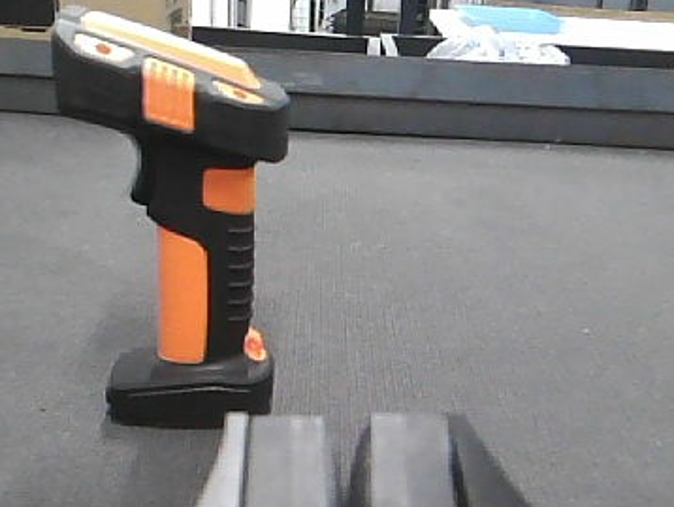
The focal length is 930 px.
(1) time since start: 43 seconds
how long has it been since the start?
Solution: it's been 43 seconds since the start.
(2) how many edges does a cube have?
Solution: a cube has 12 edges.
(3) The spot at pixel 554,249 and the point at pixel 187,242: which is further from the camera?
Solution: The spot at pixel 554,249.
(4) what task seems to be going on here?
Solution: probably picking up the handheld tool
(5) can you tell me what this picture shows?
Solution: an orange and black handheld device with a pistol grip and trigger stands upright on a dark grey surface, with gripper jaws at the bottom edge and some clutter behind a low barrier in the background.
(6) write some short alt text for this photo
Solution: an orange and black pistol-grip tool standing on a grey surface in front of a gripper.
